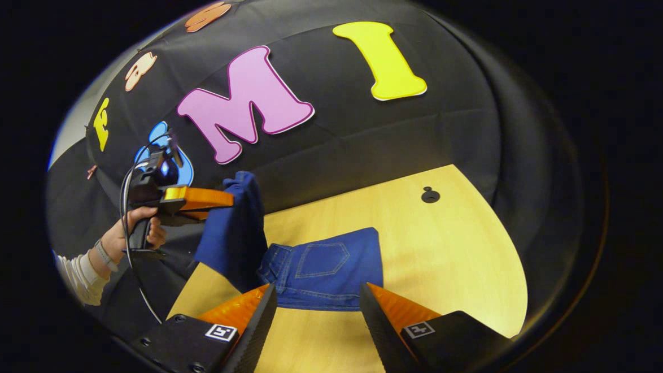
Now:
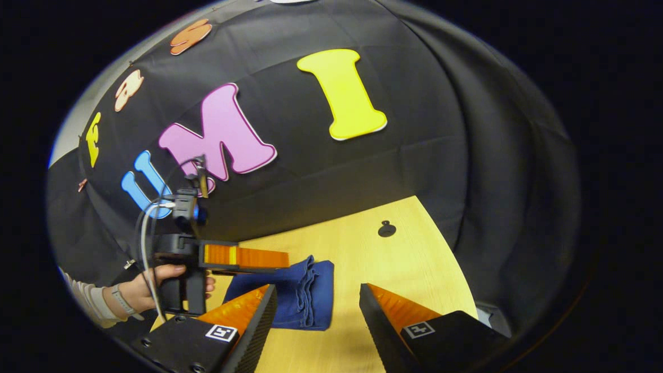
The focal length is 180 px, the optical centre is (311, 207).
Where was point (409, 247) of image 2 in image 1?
[455, 214]
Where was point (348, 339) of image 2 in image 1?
hidden
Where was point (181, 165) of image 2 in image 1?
[203, 130]
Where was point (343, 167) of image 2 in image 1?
[385, 129]
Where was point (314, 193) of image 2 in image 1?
[353, 156]
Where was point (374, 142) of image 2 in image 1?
[414, 106]
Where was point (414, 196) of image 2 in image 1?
[452, 165]
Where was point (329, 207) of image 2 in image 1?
[368, 172]
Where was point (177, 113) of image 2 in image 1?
[199, 78]
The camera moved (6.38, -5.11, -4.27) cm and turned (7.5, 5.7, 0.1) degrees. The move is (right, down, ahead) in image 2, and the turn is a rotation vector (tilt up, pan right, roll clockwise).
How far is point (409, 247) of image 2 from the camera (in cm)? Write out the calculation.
In image 1: (455, 214)
Lens distortion: too large to triangulate
Depth ≈ 40.4 cm
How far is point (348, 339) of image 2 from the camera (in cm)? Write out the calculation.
In image 1: hidden, so can't triangulate
Depth ≈ 26.2 cm
